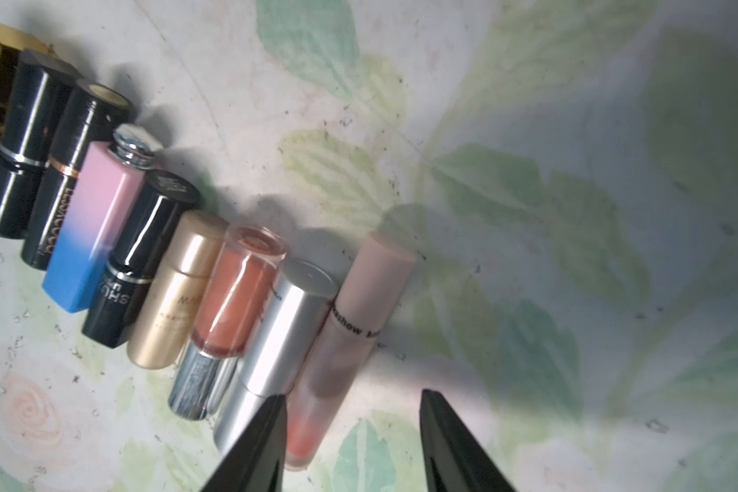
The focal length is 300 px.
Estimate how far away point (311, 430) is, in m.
0.11
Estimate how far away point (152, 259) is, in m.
0.12
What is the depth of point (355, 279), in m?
0.10
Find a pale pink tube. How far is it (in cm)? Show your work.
Location: (358, 323)
Edge pixels: (316, 338), (365, 362)
Span in pixels = sqrt((365 - 316)^2 + (362 - 338)^2) = 55 px
True span: about 1.9 cm
Depth = focal length * true span / span in pixels = 300 * 1.9 / 55 = 10.4 cm
